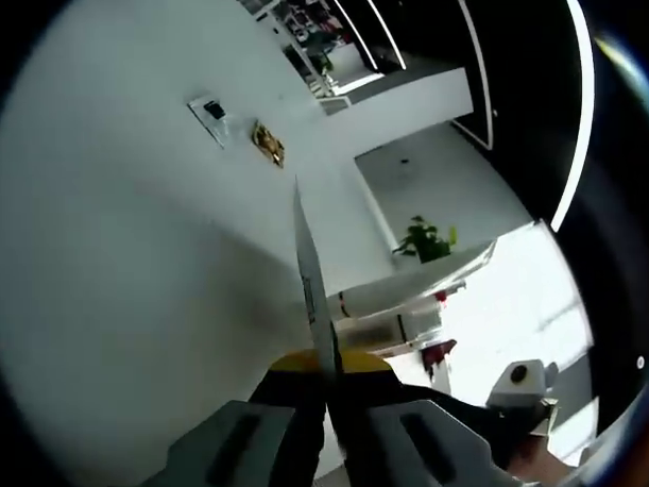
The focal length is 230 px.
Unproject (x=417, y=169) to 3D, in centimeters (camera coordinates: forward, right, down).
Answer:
(307.6, 140.8, -111.8)

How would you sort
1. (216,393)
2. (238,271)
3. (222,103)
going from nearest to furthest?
(216,393), (238,271), (222,103)

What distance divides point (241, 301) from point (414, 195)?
3.155 m

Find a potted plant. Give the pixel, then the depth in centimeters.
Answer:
(427, 237), 98.1 centimeters

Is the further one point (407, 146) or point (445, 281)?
point (407, 146)

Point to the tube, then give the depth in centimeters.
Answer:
(406, 292), 18.8 centimeters

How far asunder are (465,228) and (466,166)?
41.49 inches

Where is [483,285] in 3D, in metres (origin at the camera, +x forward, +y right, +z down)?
(2.005, 1.756, 0.456)

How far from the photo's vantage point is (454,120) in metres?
3.057

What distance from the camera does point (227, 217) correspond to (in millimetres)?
162

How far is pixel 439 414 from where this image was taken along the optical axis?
0.153 feet

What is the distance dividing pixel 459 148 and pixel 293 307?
3.781 meters

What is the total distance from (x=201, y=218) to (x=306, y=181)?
0.783ft

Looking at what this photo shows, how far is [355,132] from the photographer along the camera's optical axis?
2728 mm

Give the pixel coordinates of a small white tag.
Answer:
(317,295)

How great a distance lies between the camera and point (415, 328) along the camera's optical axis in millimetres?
175

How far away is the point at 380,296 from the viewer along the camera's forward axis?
7.74 inches

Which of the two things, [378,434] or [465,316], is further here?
[465,316]

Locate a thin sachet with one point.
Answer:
(305, 257)

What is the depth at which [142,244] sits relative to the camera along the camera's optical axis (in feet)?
0.295

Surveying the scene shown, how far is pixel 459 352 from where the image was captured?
1.841m
